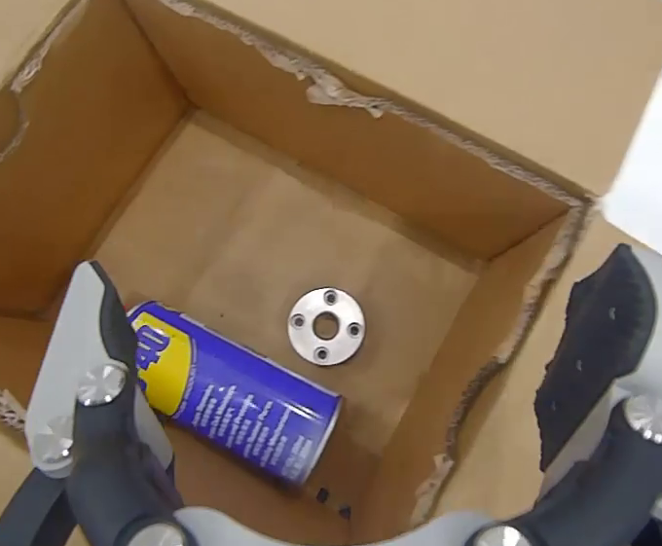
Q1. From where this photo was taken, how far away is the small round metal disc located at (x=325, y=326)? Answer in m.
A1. 0.363 metres

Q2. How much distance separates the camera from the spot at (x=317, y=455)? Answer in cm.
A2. 29.7 centimetres

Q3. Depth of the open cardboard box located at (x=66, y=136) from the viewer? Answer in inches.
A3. 12.2 inches

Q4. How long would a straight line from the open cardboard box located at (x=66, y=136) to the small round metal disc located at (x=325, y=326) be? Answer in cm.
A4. 22.4 centimetres

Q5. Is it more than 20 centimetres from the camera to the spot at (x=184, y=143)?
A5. yes

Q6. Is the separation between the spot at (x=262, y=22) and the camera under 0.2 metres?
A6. no

